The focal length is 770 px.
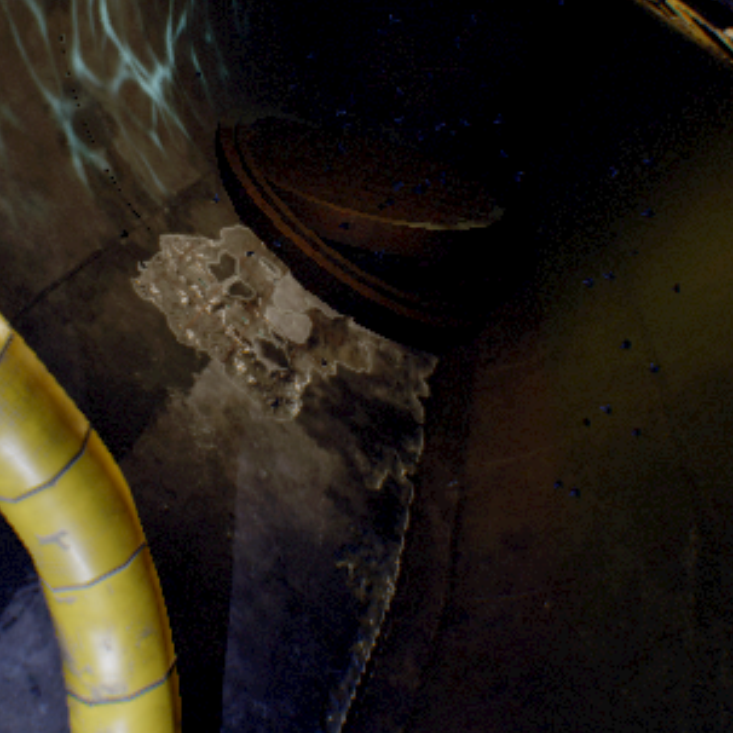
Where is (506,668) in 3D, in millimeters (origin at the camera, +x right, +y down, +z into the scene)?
(608, 1355, 4169)

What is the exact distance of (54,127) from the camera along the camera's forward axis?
451 centimetres

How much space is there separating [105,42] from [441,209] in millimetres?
3329

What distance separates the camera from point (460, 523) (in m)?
5.11

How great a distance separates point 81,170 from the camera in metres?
4.70

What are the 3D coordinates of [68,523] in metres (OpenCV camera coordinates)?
(-1.08, 0.55, 2.82)

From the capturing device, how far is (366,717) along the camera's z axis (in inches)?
163

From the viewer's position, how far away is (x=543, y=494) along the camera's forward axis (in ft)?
16.5

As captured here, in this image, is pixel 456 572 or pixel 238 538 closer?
pixel 238 538

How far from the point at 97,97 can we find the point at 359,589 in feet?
11.7

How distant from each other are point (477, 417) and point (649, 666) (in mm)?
2585

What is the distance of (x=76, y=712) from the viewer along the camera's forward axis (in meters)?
3.11

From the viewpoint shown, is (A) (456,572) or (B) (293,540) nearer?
(B) (293,540)

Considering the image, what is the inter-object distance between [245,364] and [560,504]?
6.59ft

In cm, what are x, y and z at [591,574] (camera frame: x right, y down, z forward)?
(105, 94, 428)

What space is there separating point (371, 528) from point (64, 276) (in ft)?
7.58

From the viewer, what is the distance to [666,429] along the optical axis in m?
4.63

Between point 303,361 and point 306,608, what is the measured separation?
1751 mm

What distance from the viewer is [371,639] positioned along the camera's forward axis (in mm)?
4444

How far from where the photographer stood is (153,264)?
4971 mm
